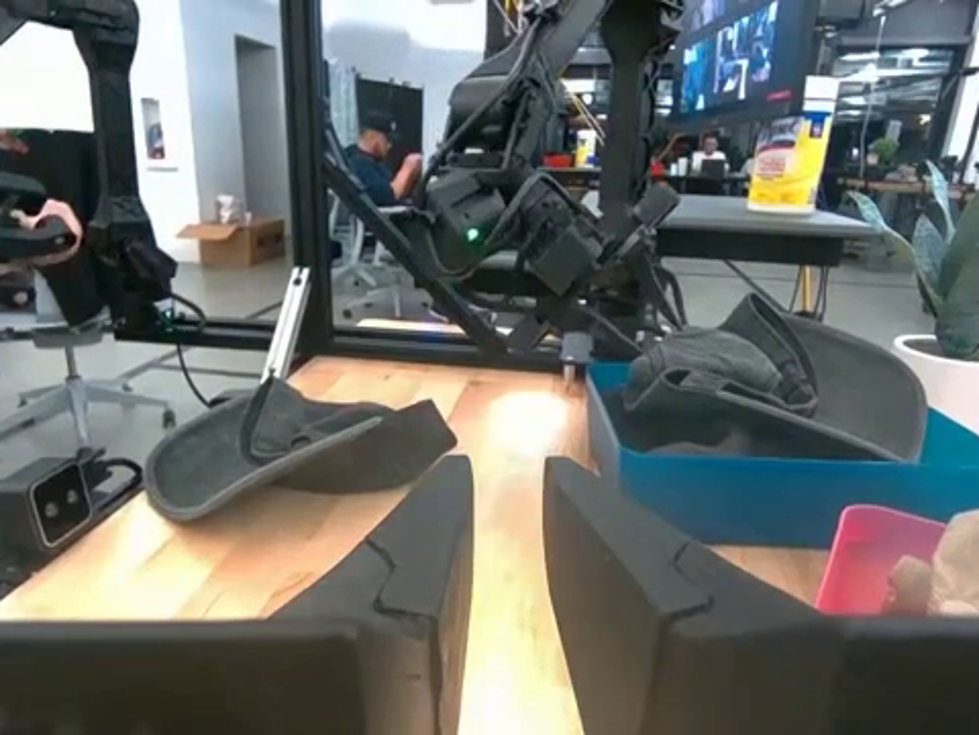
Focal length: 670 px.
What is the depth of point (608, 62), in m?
0.663
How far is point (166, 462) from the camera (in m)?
0.488
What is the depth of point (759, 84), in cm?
97.9
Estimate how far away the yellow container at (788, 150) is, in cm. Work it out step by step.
True size ≈ 10.4 cm
Edges: (759, 138), (827, 150)
Apparent size = √((827 − 759)² + (150 − 138)²) = 69 px
Depth = focal length × true size ÷ apparent size = 670 × 10.4 ÷ 69 = 101.0 cm
